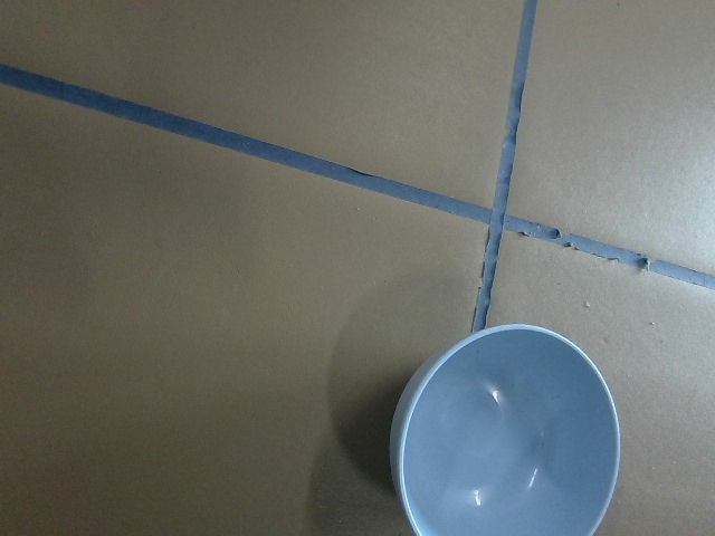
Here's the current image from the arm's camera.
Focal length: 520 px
The distance from the camera to the surface at column 239, row 231 is 11.3 in.
The surface at column 639, row 213 is at a depth of 14.8 in.
Between the surface at column 83, row 73 and the surface at column 593, row 47, the distance is 13.1 in.
Along the camera's viewing axis, the surface at column 209, row 192 is 11.2 in out.
Seen from the camera, the surface at column 203, row 335 lies at a depth of 10.9 in.
The direct distance between the surface at column 203, row 335 and the surface at column 239, row 231 works out to 2.3 in.
